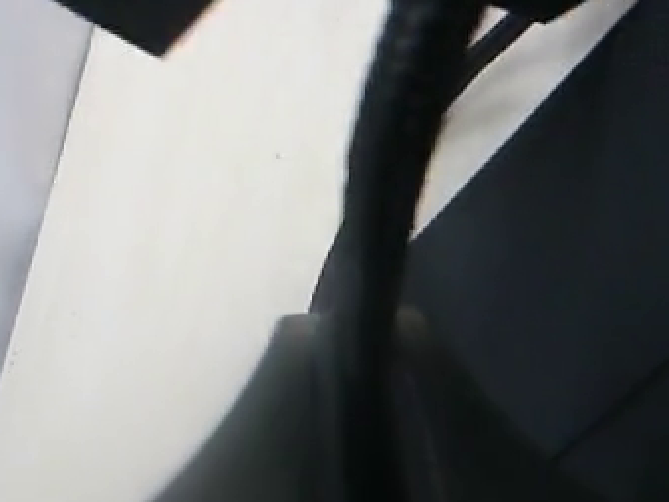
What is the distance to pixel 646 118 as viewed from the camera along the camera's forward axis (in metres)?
0.17

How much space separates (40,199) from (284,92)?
8.96 inches

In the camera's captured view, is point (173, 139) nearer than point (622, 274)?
No

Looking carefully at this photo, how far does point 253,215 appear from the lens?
1.189 ft

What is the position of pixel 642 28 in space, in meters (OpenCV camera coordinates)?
(0.056, -0.041, 0.175)

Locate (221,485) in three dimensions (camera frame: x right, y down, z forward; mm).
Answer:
(-9, 18, 80)

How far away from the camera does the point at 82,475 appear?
40.8 centimetres

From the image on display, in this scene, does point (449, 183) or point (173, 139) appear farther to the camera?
point (173, 139)

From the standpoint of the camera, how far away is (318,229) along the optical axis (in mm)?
327

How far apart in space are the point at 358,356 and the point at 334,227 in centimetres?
21.8

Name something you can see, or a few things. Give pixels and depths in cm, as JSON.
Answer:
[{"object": "case", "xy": [614, 237], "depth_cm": 16.7}]

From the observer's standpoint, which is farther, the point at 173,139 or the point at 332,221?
the point at 173,139

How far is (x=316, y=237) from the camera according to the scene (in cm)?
32.7

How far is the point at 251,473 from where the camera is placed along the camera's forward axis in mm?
81

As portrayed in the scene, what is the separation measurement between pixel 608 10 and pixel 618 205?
0.10 metres

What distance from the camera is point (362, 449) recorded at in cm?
9.1

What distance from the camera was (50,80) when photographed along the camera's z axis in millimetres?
552

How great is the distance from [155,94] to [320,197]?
6.61 inches
